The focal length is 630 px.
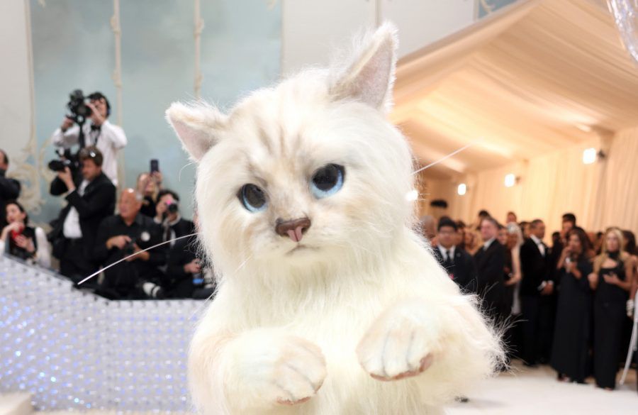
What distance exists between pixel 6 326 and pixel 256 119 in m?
3.08

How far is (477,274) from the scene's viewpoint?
16.6ft

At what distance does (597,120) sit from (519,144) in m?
1.16

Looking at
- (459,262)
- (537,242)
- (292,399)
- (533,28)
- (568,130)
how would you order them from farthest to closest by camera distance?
(568,130) → (537,242) → (533,28) → (459,262) → (292,399)

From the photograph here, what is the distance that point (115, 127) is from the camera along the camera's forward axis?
4969 mm

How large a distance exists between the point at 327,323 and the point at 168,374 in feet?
8.84

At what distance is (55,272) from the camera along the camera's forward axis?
4176 millimetres

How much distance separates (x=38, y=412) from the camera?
3701 millimetres

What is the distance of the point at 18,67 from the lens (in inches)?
245

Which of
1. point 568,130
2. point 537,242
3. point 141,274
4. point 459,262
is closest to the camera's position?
point 141,274

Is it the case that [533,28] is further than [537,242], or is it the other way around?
[537,242]

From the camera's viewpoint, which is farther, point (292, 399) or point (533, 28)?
point (533, 28)

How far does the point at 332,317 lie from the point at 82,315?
2833mm

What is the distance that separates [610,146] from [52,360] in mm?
7395

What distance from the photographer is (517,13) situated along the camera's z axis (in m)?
5.59

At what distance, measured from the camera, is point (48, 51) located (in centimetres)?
625

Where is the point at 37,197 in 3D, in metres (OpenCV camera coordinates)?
(-2.79, -0.10, 6.28)

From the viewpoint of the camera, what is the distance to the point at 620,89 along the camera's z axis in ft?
20.8

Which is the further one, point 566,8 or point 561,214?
point 561,214

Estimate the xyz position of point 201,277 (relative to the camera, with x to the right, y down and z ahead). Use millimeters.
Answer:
(-747, 447, 4043)

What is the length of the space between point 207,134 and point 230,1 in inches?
212

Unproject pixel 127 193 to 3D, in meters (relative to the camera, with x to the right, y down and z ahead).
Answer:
(-1.21, -0.09, 4.00)

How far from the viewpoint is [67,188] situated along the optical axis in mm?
4672
